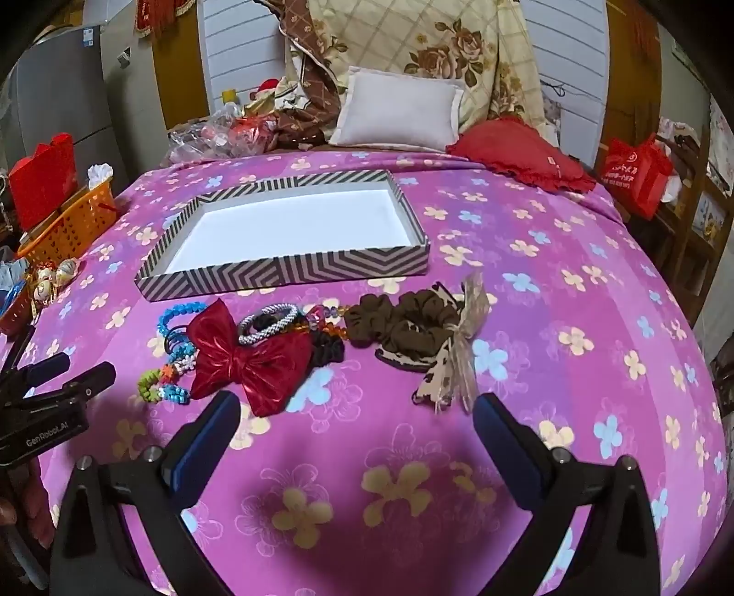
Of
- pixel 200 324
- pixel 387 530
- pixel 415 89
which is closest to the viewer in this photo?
pixel 387 530

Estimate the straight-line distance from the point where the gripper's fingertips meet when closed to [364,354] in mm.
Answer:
90

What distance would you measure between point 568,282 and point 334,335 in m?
0.290

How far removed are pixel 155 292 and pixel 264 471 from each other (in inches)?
9.34

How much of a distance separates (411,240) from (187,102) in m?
1.433

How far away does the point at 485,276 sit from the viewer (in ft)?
0.918

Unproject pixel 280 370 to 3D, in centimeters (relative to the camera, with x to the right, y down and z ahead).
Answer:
(-5.4, 4.1, 19.6)

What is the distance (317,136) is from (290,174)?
416mm

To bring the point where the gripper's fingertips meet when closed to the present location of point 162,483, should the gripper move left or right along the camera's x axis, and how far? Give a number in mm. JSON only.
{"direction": "left", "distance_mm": 53}

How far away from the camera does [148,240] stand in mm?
383

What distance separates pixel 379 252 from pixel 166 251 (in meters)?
0.288

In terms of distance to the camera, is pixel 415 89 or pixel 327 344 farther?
pixel 415 89

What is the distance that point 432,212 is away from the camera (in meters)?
0.380

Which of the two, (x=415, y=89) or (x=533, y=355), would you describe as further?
(x=415, y=89)

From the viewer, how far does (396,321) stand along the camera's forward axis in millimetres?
218

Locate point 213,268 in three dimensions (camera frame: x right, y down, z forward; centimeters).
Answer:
(-13.8, -4.4, 24.8)

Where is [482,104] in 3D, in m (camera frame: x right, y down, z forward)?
(0.441, -0.718, 0.686)

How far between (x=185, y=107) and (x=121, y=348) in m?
1.404

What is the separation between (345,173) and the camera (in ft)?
1.326

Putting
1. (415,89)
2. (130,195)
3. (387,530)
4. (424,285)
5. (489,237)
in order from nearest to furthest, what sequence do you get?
(387,530)
(424,285)
(489,237)
(130,195)
(415,89)

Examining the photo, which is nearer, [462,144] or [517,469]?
[517,469]

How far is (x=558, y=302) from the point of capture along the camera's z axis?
0.249m

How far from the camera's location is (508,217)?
0.377 meters

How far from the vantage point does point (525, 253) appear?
31.0 centimetres

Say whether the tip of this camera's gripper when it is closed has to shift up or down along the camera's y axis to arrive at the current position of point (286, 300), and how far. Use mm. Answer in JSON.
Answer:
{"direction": "up", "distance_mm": 50}

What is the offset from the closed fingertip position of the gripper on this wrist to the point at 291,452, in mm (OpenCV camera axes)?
(-43, 56, 37)

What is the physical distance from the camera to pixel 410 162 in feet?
1.597
